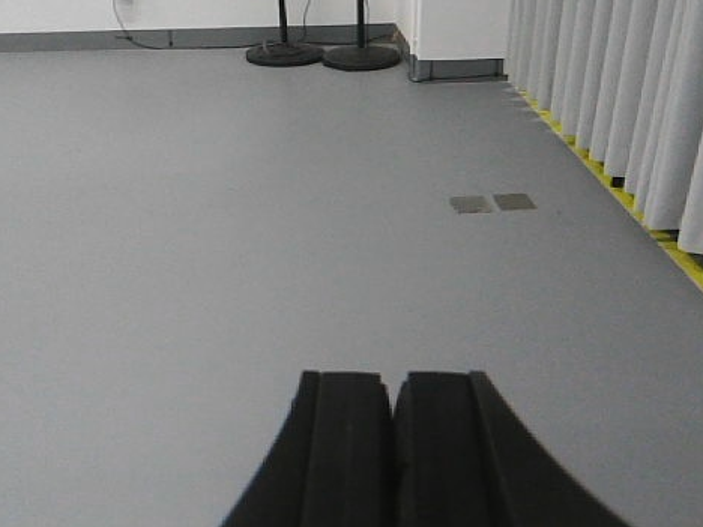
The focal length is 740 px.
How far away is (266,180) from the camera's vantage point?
250.4cm

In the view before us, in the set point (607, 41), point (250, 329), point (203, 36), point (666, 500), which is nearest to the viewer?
point (666, 500)

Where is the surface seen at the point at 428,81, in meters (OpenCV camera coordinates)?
(0.362, -0.855, 3.445)

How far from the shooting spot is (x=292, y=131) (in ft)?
9.564

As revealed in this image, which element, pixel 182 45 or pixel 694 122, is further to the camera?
pixel 182 45

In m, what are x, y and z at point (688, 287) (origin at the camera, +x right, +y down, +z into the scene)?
(0.850, 0.061, 1.850)

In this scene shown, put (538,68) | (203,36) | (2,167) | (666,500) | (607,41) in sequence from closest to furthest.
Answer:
(666,500)
(607,41)
(2,167)
(538,68)
(203,36)

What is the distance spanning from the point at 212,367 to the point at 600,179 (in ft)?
4.839

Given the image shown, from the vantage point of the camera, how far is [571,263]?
1.967 m

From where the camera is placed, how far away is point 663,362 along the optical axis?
1596 millimetres

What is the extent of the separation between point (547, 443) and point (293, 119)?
2.005m

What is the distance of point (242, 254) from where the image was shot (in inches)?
81.53

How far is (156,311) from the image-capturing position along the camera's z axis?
183.4cm

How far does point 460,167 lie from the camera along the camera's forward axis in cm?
255.9

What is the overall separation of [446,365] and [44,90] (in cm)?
265.4

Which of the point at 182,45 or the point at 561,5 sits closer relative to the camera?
the point at 561,5

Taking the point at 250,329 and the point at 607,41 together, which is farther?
the point at 607,41

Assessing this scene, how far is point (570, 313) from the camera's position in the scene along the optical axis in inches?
69.54

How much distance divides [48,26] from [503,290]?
321.5 centimetres

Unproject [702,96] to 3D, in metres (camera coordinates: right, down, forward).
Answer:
(0.878, -0.418, 1.814)

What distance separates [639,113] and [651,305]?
24.10 inches

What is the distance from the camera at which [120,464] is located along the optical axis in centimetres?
139.9

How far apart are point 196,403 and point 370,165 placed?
4.209 feet
